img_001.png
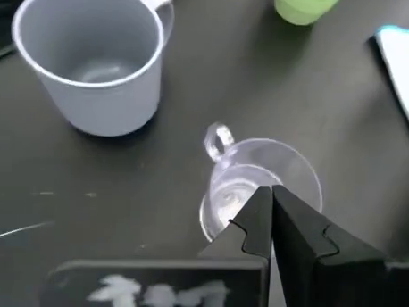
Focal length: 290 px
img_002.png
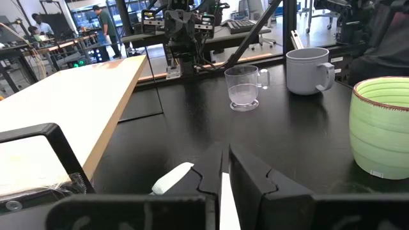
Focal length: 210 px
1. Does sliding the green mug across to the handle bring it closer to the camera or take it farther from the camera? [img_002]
Farther.
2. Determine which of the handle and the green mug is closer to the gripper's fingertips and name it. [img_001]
The handle.
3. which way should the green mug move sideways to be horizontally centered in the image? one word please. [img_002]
Left.
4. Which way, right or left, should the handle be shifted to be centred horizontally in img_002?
Left.
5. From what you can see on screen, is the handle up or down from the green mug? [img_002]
Up.
